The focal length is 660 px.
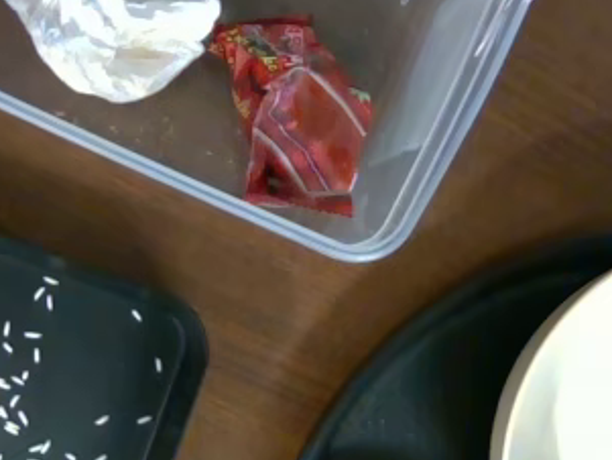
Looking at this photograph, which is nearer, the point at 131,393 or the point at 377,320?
the point at 131,393

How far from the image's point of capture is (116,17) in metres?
0.28

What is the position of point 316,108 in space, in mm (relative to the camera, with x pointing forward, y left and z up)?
(264, -3, 47)

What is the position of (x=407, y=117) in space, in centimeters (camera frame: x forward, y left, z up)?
(27.9, -4.0, 4.5)

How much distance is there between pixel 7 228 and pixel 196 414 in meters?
0.12

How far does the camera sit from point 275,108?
26.1 cm

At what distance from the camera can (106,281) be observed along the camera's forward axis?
293 mm

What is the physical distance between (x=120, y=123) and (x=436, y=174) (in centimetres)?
15.6

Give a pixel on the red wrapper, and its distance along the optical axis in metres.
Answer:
[297,106], 0.263 metres

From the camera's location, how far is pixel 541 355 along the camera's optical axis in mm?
284

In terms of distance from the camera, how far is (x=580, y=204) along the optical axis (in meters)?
0.34

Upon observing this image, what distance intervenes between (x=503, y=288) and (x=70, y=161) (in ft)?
0.71

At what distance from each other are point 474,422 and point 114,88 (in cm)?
22.7

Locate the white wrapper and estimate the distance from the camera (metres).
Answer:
(102, 5), 0.278 metres

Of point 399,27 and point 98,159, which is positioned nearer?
point 98,159

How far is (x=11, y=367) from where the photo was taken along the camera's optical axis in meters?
0.28

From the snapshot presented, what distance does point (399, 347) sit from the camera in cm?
31.4

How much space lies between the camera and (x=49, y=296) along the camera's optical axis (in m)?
0.29
